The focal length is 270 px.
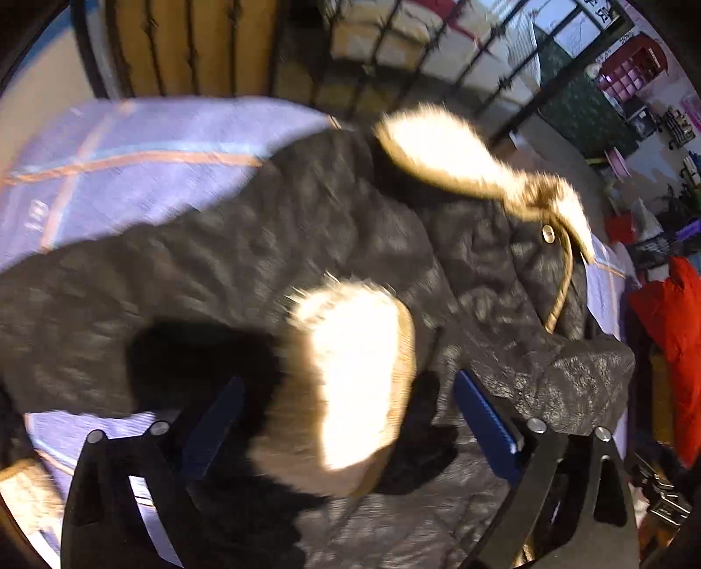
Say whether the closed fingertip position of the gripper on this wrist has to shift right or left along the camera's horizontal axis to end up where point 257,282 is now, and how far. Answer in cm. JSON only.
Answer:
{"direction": "left", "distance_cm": 5.4}

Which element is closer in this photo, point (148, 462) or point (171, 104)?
point (148, 462)

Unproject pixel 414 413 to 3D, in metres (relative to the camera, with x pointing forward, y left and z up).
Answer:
(0.157, -0.041, -0.076)

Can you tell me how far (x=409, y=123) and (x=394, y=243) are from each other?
10.9 cm

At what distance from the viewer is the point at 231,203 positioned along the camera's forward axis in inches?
6.17

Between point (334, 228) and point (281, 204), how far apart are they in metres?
0.04

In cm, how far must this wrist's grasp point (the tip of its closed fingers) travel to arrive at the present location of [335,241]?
7.9

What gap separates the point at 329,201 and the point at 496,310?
0.516 ft

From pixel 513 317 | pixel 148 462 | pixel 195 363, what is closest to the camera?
pixel 148 462

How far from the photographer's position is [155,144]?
0.21 m

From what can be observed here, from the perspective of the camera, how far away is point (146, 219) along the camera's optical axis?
19.2cm

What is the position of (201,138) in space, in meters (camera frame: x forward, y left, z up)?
(0.224, 0.160, 0.167)

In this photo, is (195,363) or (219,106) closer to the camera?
(195,363)

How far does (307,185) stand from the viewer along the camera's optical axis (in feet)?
0.56

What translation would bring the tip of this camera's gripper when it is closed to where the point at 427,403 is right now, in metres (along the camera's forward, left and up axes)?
(0.028, -0.050, -0.036)

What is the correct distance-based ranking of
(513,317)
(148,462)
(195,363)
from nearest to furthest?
(148,462) → (195,363) → (513,317)

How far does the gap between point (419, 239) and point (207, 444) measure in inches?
6.98

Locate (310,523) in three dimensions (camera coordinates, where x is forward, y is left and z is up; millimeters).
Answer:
(130, 26, -154)

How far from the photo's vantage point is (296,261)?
0.16m

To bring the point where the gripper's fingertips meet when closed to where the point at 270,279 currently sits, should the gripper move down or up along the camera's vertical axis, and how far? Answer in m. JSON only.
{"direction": "up", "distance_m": 0.043}

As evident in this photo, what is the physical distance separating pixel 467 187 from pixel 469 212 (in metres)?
0.02

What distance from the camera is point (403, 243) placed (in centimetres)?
18.4

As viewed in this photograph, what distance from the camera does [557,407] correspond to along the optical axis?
0.17 metres

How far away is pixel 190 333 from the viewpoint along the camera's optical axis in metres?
0.14

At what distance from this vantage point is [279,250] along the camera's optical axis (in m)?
0.16

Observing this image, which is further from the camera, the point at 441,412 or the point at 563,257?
the point at 563,257

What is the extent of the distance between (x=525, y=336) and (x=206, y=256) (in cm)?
24.8
